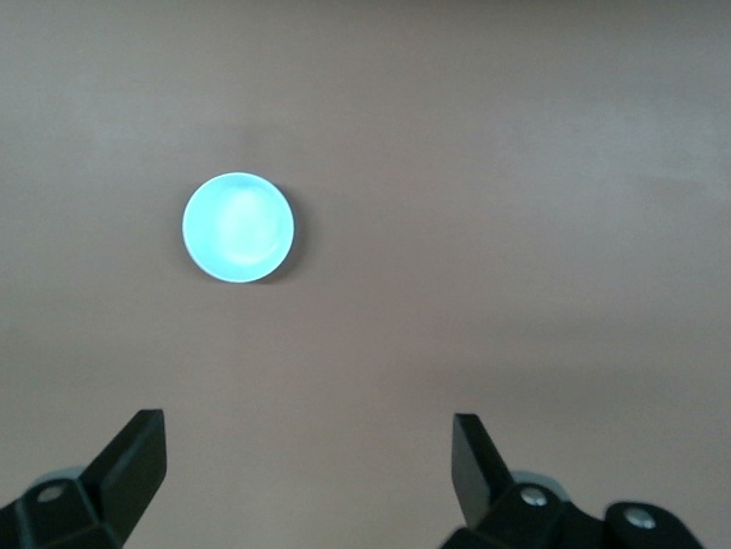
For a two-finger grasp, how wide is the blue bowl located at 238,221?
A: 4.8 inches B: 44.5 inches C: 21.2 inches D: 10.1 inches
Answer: A
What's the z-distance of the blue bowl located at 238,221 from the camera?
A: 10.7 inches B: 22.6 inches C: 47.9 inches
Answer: B
